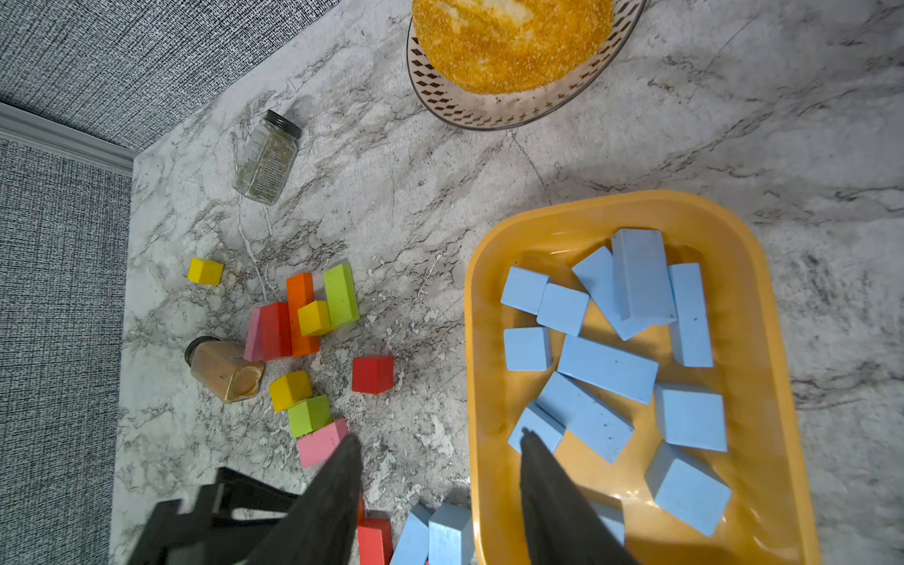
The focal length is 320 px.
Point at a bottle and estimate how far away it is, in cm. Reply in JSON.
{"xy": [230, 375], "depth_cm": 37.3}
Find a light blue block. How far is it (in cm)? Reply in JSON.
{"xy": [689, 330], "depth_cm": 19.8}
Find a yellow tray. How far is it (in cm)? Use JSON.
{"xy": [767, 530], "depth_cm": 16.8}
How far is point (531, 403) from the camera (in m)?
0.242
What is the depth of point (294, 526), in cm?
6.4
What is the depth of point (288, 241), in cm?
42.2
